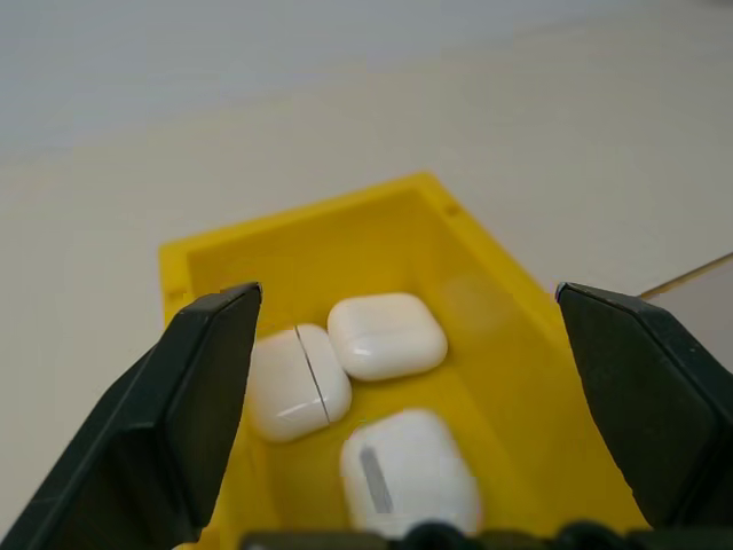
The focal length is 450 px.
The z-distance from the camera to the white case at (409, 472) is 14.9 centimeters.
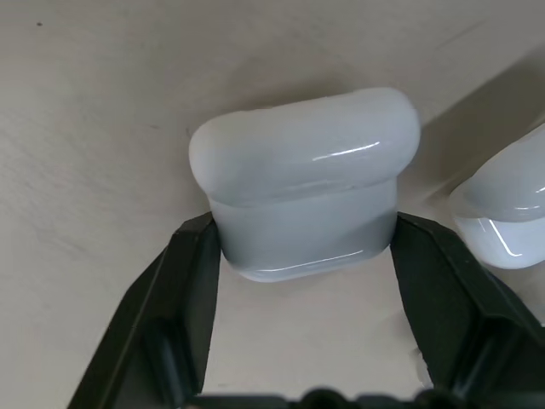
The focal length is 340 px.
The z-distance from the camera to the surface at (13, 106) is 8.1 centimeters.
